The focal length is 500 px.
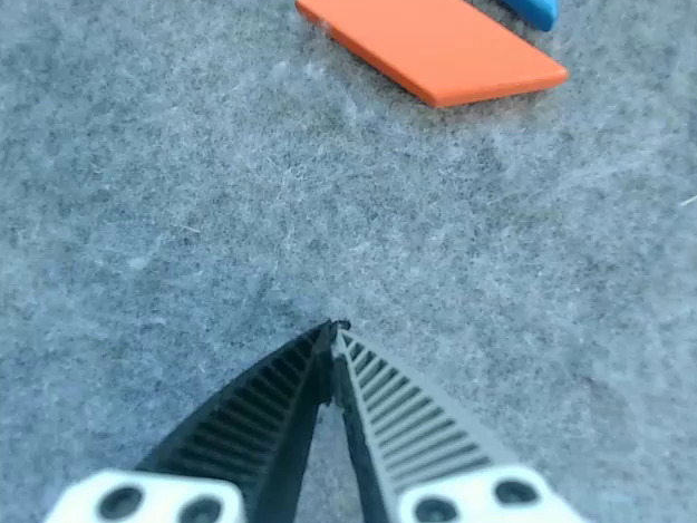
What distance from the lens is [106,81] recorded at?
151 mm

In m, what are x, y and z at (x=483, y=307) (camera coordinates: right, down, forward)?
(0.036, 0.012, 0.134)

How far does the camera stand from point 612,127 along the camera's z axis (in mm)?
135

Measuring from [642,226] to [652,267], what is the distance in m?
0.011

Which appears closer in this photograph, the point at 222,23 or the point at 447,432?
the point at 447,432

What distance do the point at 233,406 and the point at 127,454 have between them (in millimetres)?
65

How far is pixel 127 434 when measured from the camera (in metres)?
0.141

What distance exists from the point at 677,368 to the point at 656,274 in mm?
24

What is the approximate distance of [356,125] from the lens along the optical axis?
0.142m

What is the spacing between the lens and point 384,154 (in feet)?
0.462

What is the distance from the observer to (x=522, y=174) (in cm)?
13.7

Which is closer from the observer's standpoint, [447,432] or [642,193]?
[447,432]

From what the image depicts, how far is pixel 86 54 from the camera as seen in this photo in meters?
0.152

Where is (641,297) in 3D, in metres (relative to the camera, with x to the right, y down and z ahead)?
(0.076, 0.009, 0.131)

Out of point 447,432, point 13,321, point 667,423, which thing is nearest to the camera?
point 447,432

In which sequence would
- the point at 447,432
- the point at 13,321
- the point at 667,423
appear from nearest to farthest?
the point at 447,432
the point at 667,423
the point at 13,321

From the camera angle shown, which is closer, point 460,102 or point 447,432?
point 447,432

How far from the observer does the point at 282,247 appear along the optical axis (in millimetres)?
141

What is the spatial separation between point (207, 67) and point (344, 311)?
82mm

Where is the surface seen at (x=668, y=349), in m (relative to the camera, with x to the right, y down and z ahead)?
(0.082, 0.022, 0.129)

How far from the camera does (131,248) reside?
14.6 centimetres

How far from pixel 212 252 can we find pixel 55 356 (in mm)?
55
